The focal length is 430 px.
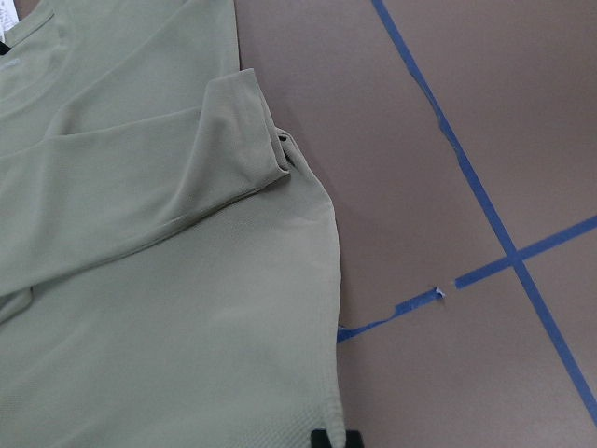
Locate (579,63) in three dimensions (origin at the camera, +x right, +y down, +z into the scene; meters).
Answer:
(0.265, -0.151, 0.407)

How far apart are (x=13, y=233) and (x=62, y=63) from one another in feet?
0.67

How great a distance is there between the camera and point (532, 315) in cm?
38.4

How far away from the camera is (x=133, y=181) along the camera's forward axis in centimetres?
45.9

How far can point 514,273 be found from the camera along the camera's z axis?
0.39 m

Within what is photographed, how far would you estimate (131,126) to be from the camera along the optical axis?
475 millimetres

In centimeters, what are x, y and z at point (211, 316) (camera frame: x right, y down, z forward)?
(-8.0, 8.5, 39.1)

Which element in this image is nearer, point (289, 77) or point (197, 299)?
point (197, 299)

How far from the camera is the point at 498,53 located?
422 millimetres

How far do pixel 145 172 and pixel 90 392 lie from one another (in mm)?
221

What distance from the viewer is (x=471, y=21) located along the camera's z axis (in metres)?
0.43

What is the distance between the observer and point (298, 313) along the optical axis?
1.183 feet

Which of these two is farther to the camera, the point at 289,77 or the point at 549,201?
the point at 289,77

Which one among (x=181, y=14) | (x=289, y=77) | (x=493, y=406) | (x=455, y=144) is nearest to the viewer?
(x=493, y=406)

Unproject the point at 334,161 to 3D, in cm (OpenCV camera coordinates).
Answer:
(3.5, -6.2, 43.5)

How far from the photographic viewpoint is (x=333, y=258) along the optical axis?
1.276 feet

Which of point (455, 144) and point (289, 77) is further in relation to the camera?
point (289, 77)

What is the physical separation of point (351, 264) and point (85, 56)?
0.39 m

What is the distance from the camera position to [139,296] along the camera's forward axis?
42.1 centimetres

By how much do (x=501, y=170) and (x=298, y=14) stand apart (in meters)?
0.27

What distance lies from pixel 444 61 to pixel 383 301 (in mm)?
246

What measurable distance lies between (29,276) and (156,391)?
197mm

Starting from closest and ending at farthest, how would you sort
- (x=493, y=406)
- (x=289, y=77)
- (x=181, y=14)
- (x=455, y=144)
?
1. (x=493, y=406)
2. (x=455, y=144)
3. (x=289, y=77)
4. (x=181, y=14)
